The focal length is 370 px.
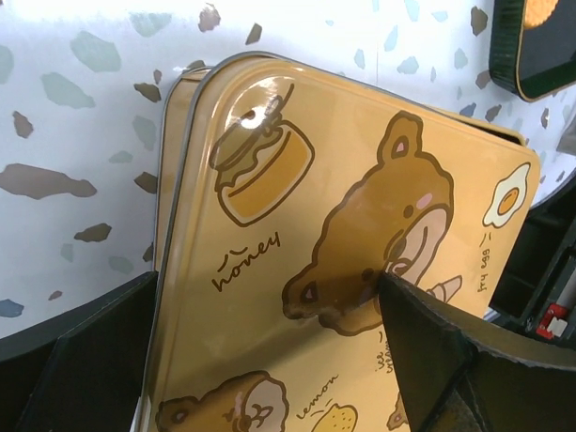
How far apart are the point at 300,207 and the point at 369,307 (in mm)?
62

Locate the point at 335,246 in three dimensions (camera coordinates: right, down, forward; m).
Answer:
(0.016, 0.010, 0.124)

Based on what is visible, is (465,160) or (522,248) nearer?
(465,160)

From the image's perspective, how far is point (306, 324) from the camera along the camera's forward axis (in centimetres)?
13.2

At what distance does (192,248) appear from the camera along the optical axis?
0.325 ft

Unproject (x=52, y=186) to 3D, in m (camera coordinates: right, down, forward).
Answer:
(-0.087, -0.011, 0.134)

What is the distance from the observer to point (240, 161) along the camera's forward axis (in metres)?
0.096

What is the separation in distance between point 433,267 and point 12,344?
15.0 cm

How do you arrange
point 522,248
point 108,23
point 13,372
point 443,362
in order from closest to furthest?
point 13,372 → point 443,362 → point 108,23 → point 522,248

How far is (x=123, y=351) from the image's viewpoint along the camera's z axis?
0.359 feet

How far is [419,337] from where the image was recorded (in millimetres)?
105

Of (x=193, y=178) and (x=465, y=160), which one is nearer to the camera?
(x=193, y=178)

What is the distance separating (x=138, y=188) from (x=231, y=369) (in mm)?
81

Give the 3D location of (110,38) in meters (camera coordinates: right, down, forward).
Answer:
(-0.063, -0.063, 0.129)

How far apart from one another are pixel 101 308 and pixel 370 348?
109mm

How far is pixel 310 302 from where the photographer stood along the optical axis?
0.422 feet

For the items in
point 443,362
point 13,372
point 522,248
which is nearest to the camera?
point 13,372

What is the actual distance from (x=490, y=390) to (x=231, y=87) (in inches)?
3.37

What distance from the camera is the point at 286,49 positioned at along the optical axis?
16.5cm

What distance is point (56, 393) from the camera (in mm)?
78

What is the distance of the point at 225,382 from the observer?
122 millimetres

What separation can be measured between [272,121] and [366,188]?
4.3cm

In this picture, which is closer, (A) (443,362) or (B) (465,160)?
(A) (443,362)
